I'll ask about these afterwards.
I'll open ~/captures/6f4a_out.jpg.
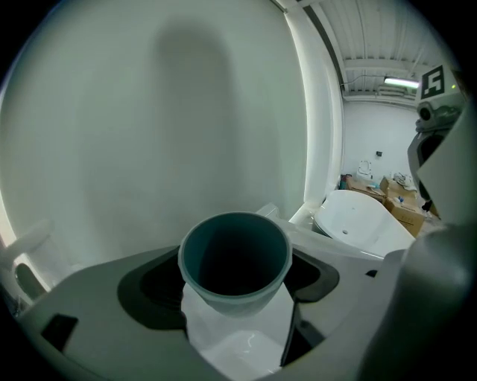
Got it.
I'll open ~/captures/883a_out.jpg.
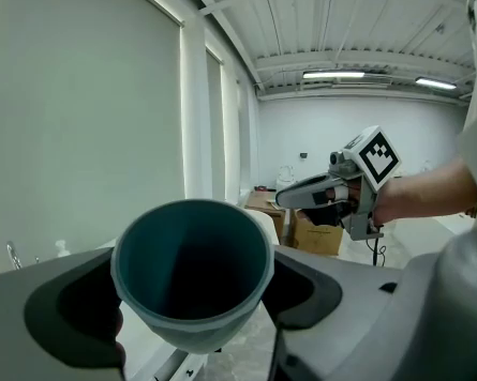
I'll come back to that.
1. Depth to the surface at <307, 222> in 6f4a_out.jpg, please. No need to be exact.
It's 748 millimetres away.
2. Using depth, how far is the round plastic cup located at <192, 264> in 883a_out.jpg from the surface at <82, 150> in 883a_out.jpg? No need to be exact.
It's about 816 millimetres.
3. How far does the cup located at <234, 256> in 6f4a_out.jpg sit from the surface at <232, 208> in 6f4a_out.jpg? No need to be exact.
Close to 280 millimetres.
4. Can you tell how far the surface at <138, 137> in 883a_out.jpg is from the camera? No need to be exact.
I'd say 836 millimetres.
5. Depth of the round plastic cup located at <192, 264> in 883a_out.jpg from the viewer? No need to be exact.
Depth: 108 millimetres.
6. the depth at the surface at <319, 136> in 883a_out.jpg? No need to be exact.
About 3852 millimetres.
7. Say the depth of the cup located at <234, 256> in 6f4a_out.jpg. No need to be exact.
Depth: 102 millimetres.
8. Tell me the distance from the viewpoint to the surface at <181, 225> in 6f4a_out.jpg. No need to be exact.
I'd say 275 millimetres.
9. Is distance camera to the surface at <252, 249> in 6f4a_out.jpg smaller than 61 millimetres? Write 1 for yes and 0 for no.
0
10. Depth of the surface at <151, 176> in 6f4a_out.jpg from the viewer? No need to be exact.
It's about 210 millimetres away.
